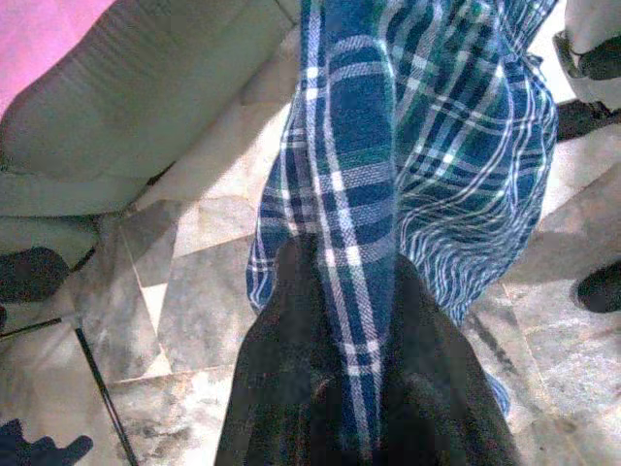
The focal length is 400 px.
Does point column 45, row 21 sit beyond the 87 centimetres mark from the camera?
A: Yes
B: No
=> B
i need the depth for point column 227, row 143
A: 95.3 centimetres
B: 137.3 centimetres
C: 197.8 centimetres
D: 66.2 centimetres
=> A
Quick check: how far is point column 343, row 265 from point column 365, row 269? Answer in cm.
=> 0.4 centimetres
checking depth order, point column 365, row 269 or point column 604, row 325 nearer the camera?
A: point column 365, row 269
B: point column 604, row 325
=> A
